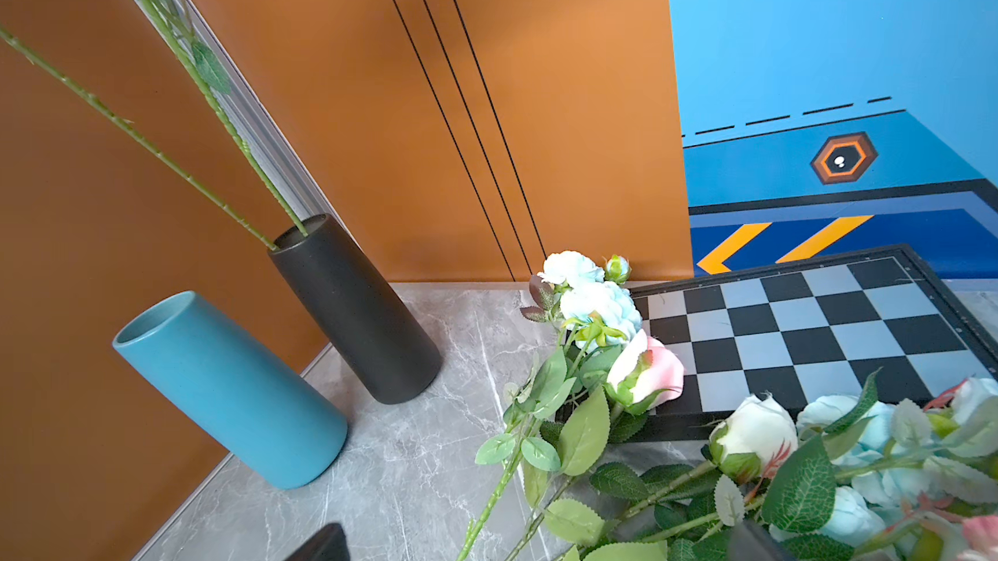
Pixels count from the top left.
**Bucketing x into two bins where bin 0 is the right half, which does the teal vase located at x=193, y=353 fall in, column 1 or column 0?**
column 1

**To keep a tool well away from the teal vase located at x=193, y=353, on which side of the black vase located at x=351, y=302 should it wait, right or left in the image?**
right

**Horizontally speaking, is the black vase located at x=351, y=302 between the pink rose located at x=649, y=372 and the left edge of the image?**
yes

